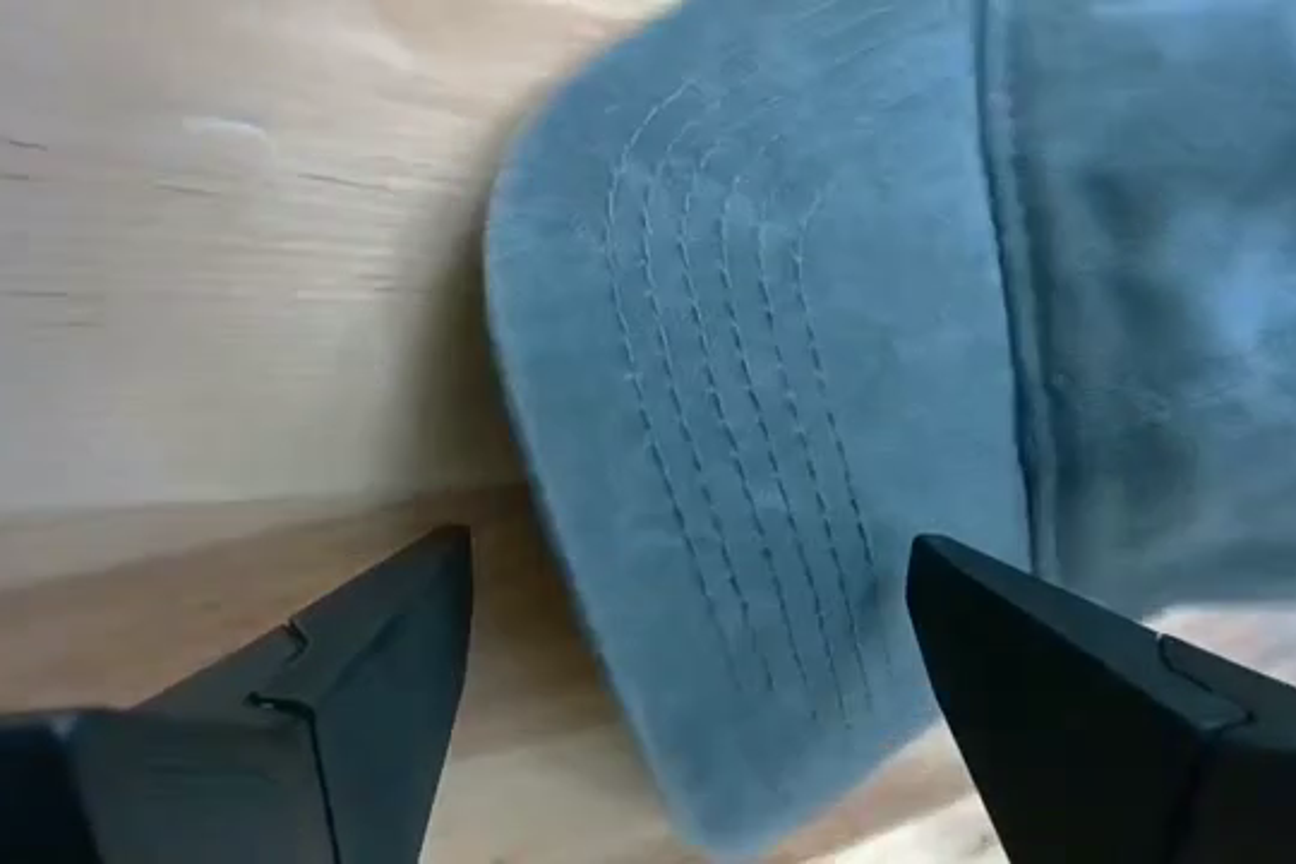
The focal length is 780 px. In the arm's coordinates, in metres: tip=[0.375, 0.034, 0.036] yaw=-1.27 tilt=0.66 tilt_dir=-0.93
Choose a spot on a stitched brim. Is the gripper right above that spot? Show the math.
Stitched brim: at (747, 308)
Spot straight below the gripper: (721, 574)
Offset right in the image ≈ 0.003 m
Offset up in the image ≈ 0.037 m
Image right, in the arm's axes = (cos(yaw), sin(yaw)) = (cos(-1.27), sin(-1.27)) = (0.296, -0.955)
Image up, in the arm's axes = (-sin(yaw), cos(yaw)) = (0.955, 0.296)
Move = offset right × image right + offset up × image up = 0.003 × (0.296, -0.955) + 0.037 × (0.955, 0.296) = (0.036, 0.008) m
Goal = tip + move = (0.375, 0.034) + (0.036, 0.008) = (0.411, 0.042) m
Distance to move = √(0.036² + 0.008²) = 0.037 m
Lined up (within 0.02 m)? 0.037 ≥ 0.02, so no
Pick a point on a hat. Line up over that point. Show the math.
Hat: at (949, 260)
Spot straight below the gripper: (721, 574)
Offset right in the image ≈ 0.036 m
Offset up in the image ≈ 0.044 m
Image right, in the arm's axes = (cos(yaw), sin(yaw)) = (cos(-1.27), sin(-1.27)) = (0.296, -0.955)
Image up, in the arm's axes = (-sin(yaw), cos(yaw)) = (0.955, 0.296)
Move = offset right × image right + offset up × image up = 0.036 × (0.296, -0.955) + 0.044 × (0.955, 0.296) = (0.053, -0.021) m
Goal = tip + move = (0.375, 0.034) + (0.053, -0.021) = (0.428, 0.013) m
Distance to move = √(0.053² + (-0.021)²) = 0.057 m
Already lined up (within 0.02 m)? 0.057 ≥ 0.02, so no
